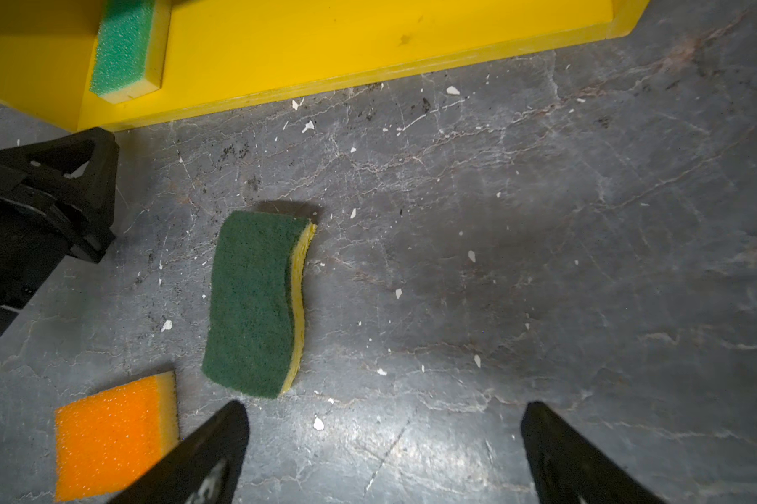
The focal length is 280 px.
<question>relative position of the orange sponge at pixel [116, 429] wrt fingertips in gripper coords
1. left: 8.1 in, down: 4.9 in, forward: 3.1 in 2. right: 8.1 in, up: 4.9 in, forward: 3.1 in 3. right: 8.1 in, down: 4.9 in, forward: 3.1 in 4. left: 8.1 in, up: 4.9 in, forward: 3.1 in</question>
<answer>1</answer>
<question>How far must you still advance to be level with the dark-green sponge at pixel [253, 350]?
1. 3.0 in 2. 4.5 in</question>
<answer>1</answer>
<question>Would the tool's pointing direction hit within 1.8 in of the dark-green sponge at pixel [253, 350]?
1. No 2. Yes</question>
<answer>1</answer>
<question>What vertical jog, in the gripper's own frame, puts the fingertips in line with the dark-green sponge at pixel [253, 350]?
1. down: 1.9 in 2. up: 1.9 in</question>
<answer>1</answer>
